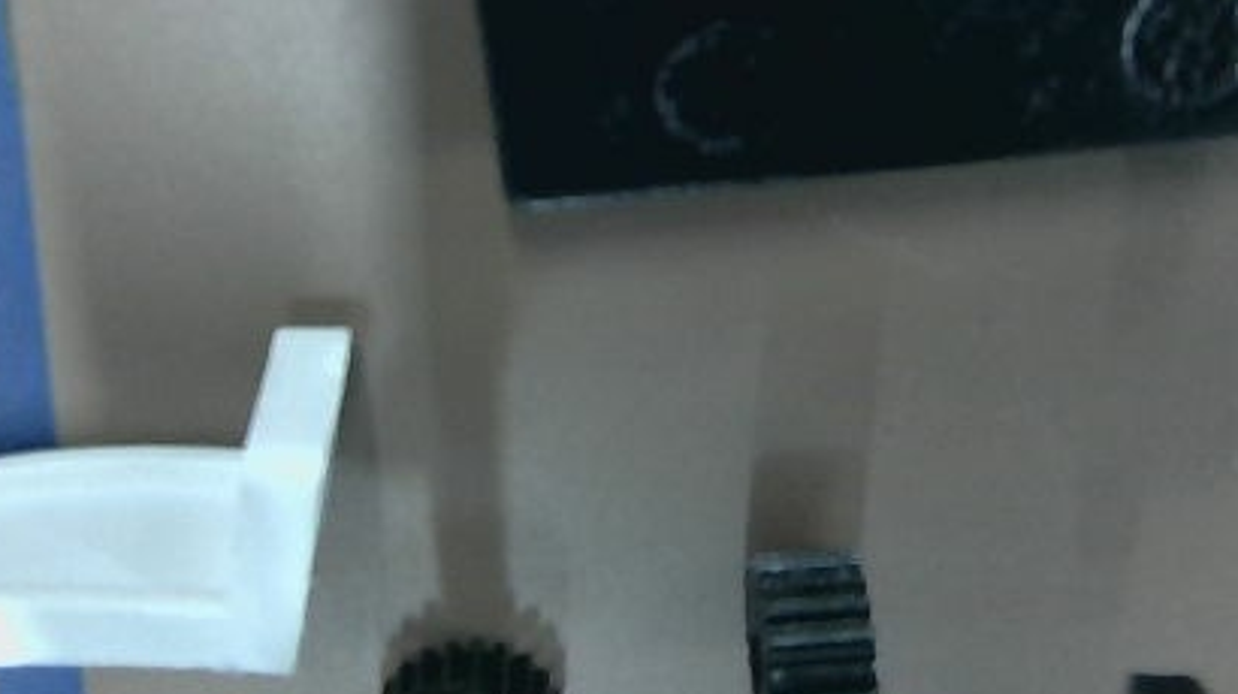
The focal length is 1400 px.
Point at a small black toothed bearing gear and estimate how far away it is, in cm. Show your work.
Location: (807, 601)
Edge pixels: (749, 656), (872, 645)
Size in the image = sqrt((872 - 749)^2 + (656 - 645)^2) = 123 px
Physical size ≈ 1.3 cm
Depth = focal length * physical size / size in the image = 1400 * 1.3 / 123 = 14.8 cm
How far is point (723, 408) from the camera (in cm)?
15.5
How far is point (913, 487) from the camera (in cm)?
16.1
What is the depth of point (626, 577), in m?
0.161
